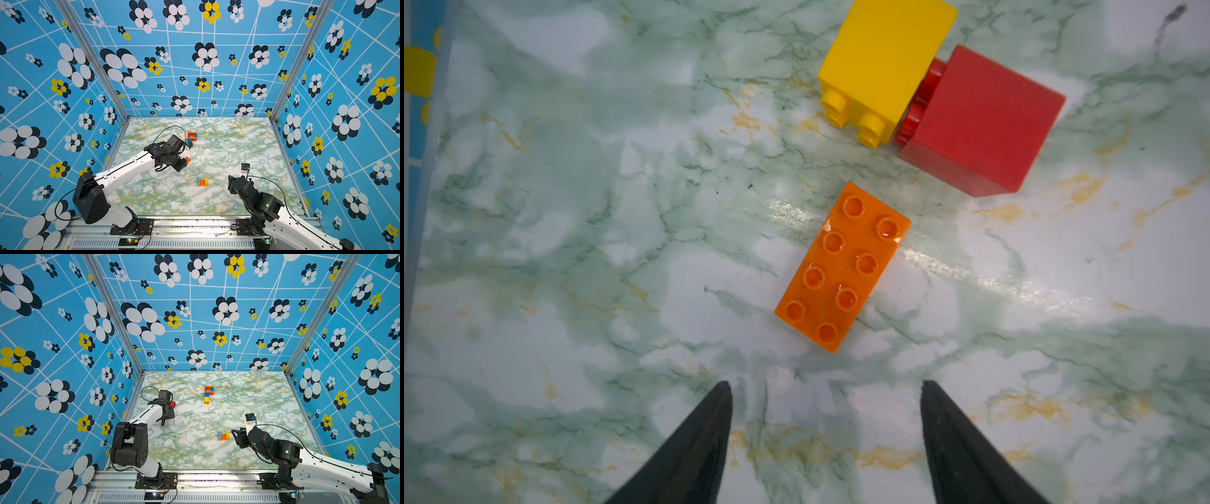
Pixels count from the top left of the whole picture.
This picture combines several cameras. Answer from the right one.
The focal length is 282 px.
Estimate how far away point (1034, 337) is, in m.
0.13
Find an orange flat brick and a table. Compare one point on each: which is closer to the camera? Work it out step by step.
Orange flat brick: pixel (842, 265), depth ≈ 12.3 cm
Table: pixel (578, 218), depth ≈ 14.3 cm
Comparison: 12.3 < 14.3
Closer to the camera: orange flat brick
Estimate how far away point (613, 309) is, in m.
0.14
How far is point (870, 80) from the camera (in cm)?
9.8
